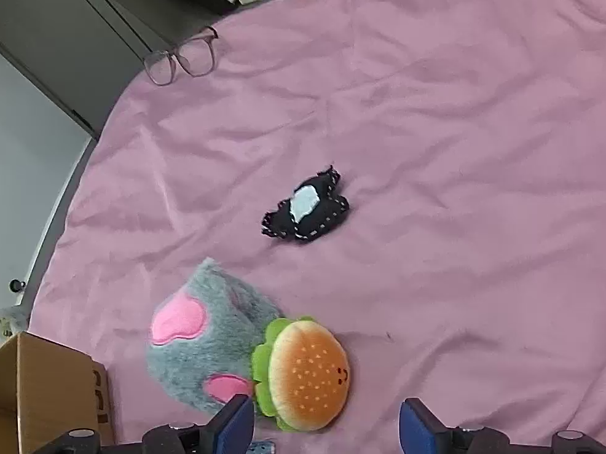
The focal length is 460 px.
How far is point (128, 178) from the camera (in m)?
0.472
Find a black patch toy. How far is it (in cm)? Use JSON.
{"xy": [306, 209], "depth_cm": 31.9}
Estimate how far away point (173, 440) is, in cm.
9.0
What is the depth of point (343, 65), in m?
0.389
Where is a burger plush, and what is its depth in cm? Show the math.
Pixel: (308, 382)
Edge pixels: (301, 317), (301, 431)
Apparent size = 431 - 317 = 114 px
True size ≈ 6.1 cm
Depth = focal length * true size / apparent size = 460 * 6.1 / 114 = 24.6 cm
